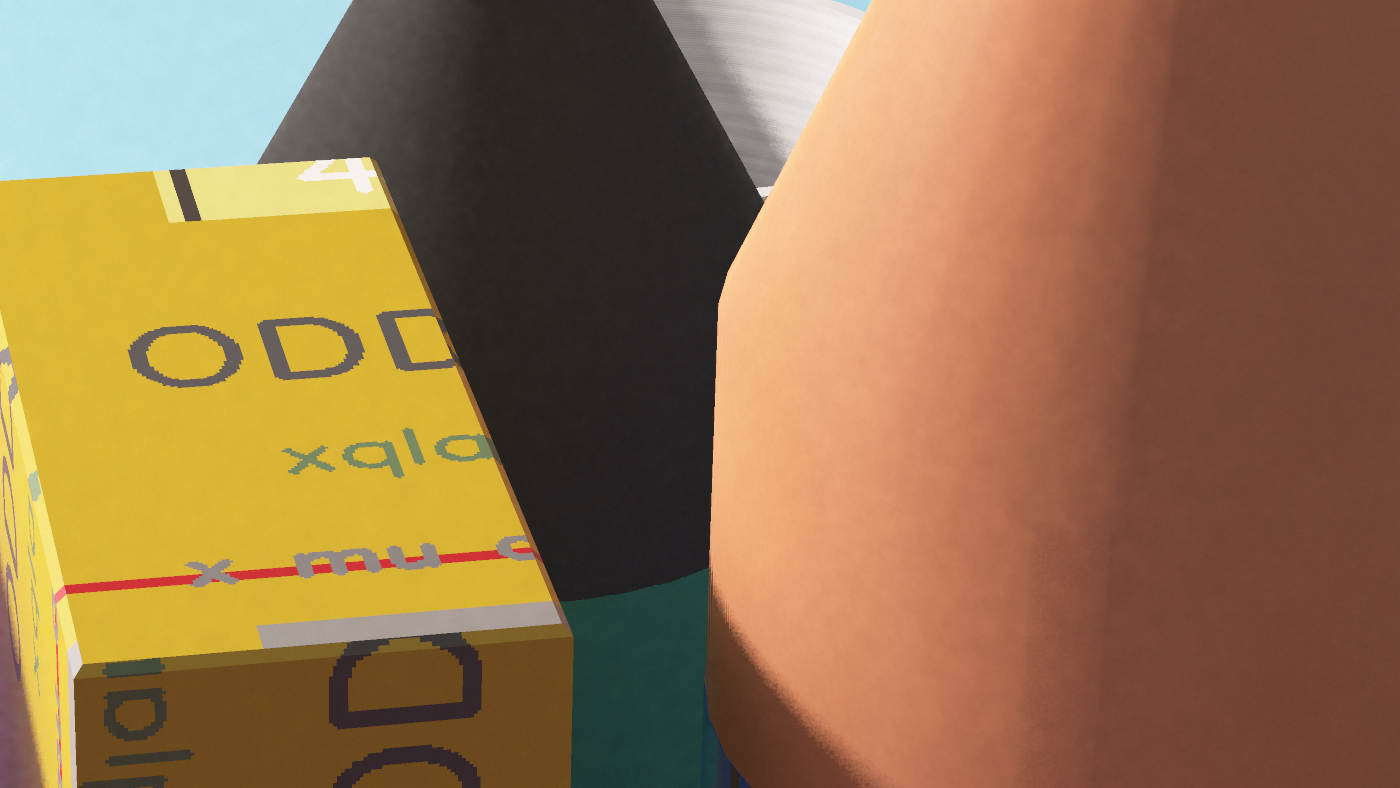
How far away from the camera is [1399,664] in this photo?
0.386 metres

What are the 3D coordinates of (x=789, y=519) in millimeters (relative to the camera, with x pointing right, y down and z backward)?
(7, 10, -397)

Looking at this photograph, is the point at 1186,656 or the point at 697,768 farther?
the point at 697,768

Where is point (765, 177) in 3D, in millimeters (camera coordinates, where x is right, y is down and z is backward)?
(10, -33, -755)

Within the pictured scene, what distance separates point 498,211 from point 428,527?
0.349 feet

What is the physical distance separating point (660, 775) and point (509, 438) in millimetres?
46

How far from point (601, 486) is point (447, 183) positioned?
0.035 metres

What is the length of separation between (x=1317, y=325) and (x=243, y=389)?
3.79 inches

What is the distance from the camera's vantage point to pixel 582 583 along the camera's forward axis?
1.672 ft

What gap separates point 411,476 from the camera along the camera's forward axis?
40.7 centimetres

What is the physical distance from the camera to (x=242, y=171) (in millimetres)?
461

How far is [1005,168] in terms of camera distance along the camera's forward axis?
0.381 m

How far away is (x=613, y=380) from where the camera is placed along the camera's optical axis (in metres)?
0.503

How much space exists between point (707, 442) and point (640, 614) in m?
0.020

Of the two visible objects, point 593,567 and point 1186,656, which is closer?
point 1186,656

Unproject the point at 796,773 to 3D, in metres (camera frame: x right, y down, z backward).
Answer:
(0.008, 0.031, -0.405)

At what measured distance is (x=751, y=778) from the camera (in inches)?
16.21

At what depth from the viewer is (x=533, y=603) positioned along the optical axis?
0.388 metres

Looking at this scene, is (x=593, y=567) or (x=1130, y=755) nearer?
(x=1130, y=755)

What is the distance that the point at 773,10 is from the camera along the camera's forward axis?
74.7cm
